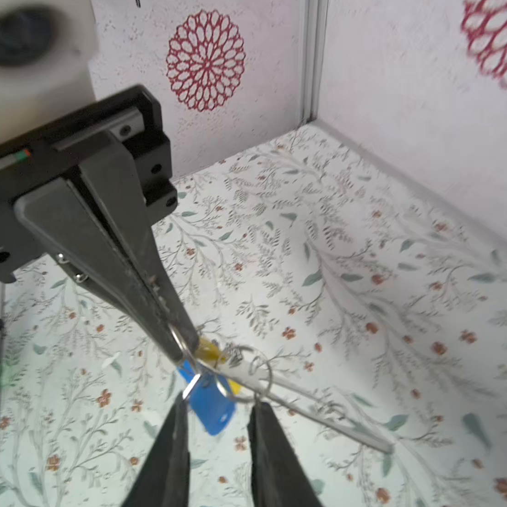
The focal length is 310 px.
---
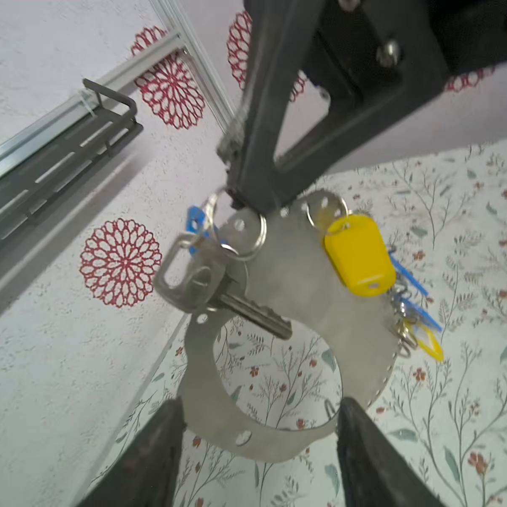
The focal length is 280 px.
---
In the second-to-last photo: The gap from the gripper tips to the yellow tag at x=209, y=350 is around 35 millimetres.
